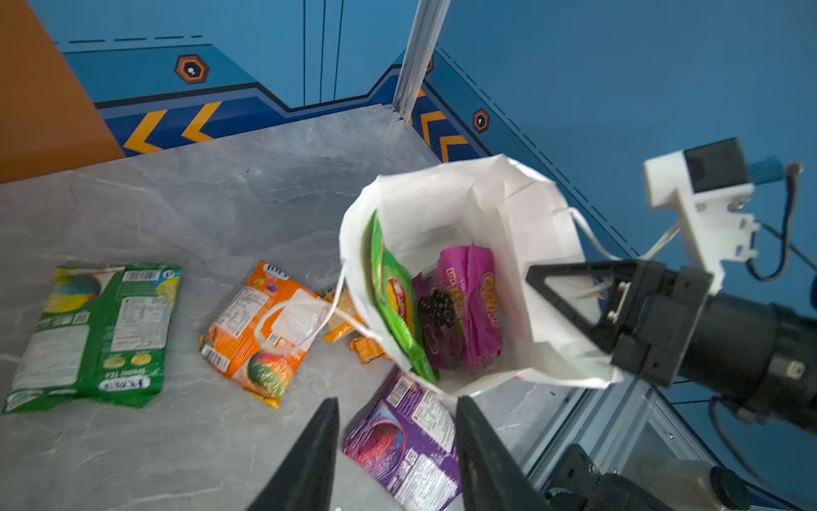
Of the orange packet at column 256, row 337 and the green packet at column 97, row 331, the object with the larger distance to the gripper's fingertips is the green packet.
The horizontal direction the green packet at column 97, row 331 must move in the image to reach the magenta packet at column 468, row 300 is right.
